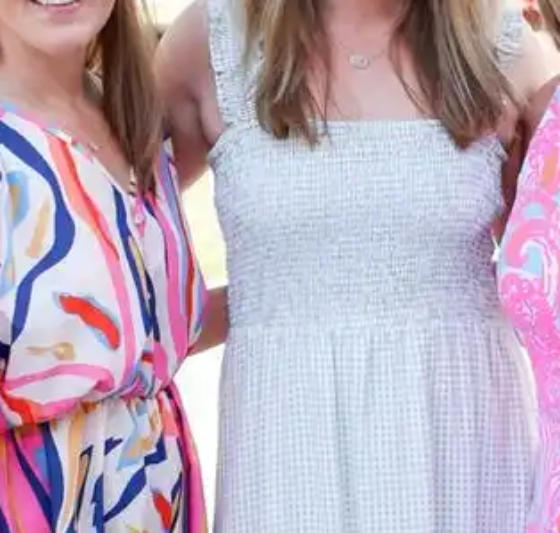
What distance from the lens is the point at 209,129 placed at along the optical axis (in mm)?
2856

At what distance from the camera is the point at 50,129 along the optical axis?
2.42m

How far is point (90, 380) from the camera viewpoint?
2346mm

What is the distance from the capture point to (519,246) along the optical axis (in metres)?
2.46

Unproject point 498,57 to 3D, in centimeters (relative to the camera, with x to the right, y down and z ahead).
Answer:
(35, -34, 289)

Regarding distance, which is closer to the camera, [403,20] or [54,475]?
[54,475]

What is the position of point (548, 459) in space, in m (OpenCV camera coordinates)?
(0.37, 0.27, 2.49)

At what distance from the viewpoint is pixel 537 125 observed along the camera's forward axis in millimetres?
2727

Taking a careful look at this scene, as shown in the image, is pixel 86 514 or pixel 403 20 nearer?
pixel 86 514

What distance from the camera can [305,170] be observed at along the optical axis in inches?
106

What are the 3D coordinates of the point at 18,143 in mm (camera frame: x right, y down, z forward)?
(-342, -161, 2361)

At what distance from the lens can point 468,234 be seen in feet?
8.89

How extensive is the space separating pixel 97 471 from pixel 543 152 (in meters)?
0.76

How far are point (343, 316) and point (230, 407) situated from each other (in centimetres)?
22

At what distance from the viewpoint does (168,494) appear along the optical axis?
8.26ft

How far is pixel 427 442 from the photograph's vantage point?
263 cm

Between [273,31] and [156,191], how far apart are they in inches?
15.8

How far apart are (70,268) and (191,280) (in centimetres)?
29

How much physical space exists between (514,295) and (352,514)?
1.46 feet

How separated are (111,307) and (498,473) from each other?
0.69 m
